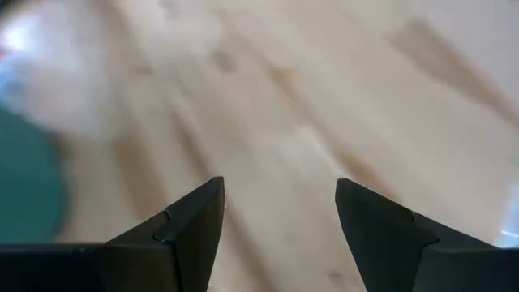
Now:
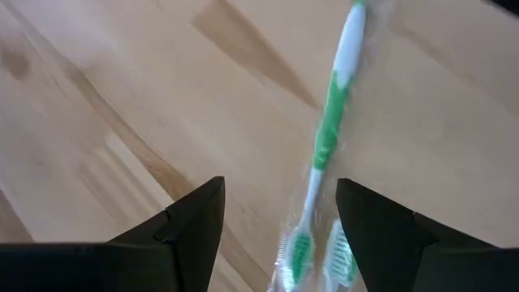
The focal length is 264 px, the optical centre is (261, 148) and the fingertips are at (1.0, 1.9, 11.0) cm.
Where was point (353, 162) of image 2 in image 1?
out of view
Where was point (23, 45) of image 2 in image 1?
[232, 47]
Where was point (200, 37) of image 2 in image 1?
[395, 52]
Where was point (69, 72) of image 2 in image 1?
[269, 71]
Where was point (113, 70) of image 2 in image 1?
[308, 73]
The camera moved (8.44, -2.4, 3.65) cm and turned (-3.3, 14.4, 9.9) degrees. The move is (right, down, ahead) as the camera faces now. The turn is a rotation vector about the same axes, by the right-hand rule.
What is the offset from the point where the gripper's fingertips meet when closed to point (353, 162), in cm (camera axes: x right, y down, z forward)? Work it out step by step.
Same point in image 1: out of view, so can't triangulate
Depth by eye ≈ 15.8 cm
Right of the camera = (x - centre x) × depth / focal length = (353 - 261) × 15.8 / 264 = 5.5 cm
Down from the camera = (y - centre y) × depth / focal length = (162 - 148) × 15.8 / 264 = 0.8 cm
Offset = (right, down, depth) - fingertips = (5.5, 0.8, 15.8) - (1.0, 1.9, 11.0) = (4.5, -1.1, 4.8) cm
Is that point where the fingertips would close? no
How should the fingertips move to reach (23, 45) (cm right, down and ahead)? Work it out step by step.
Same point in image 1: (232, 47)
Lens distortion: small
With the camera's turn undone = (232, 47) rotated by (3.3, -14.4, -9.9) degrees = (139, 34)
Shift in x = 139 - 23 = 116 px
Pixels from centre = 139 - 261 = -122 px
Depth = (focal length × move right - pixels from centre × move ahead) / shift = (264 × 8.44 - (-122) × 3.65) / 116 = (2228.16 - (-445.3)) / 116 = 2673.46 / 116 = 23.0 cm
Right of the camera ≈ -21.0 cm
Down from the camera ≈ -9.2 cm
Offset = (right, down, depth) - fingertips = (-21.0, -9.2, 23.0) - (1.0, 1.9, 11.0) = (-22.0, -11.1, 12.0) cm
Is that point where the fingertips would close? no
